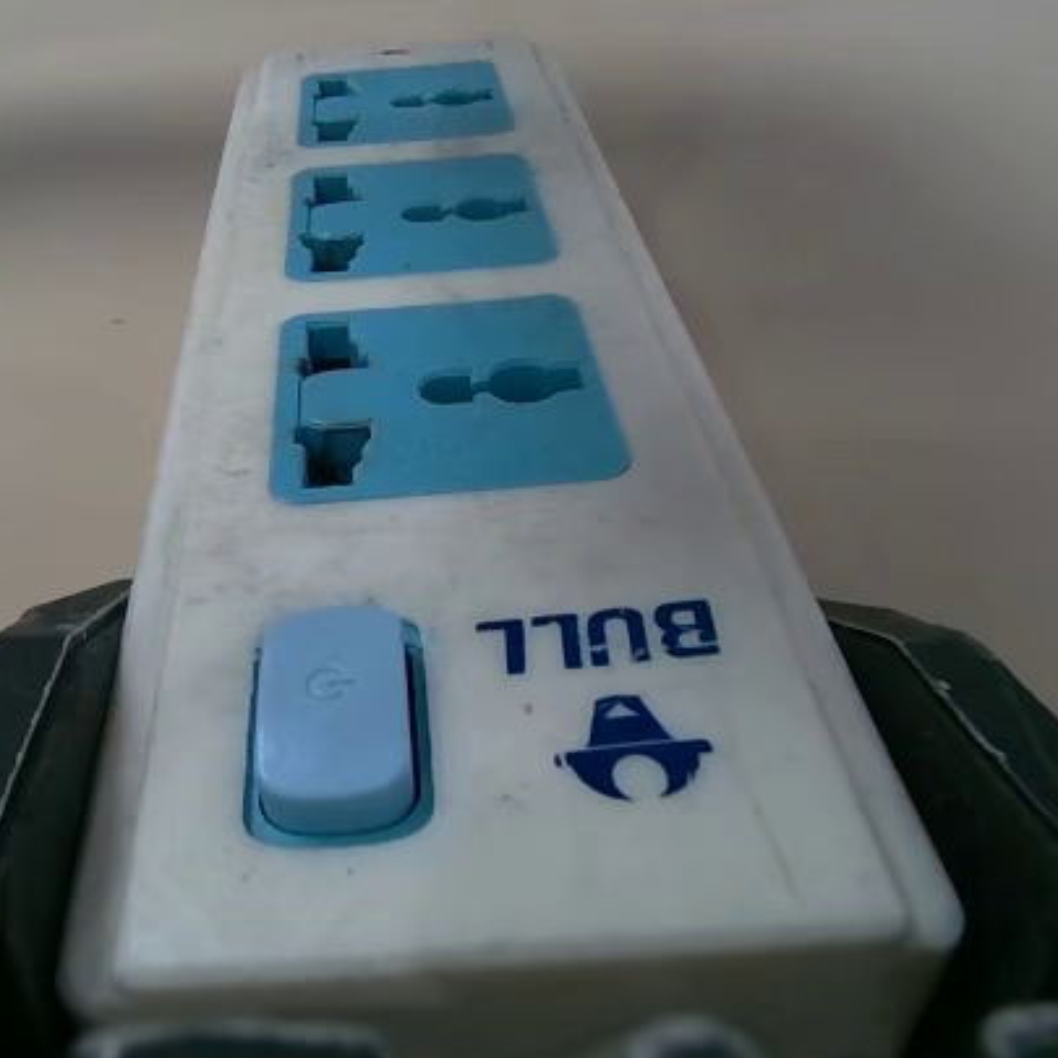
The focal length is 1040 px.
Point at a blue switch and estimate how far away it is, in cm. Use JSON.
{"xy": [335, 719], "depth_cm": 6.8}
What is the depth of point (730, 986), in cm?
6.0
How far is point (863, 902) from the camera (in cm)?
6.0
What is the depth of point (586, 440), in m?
0.09
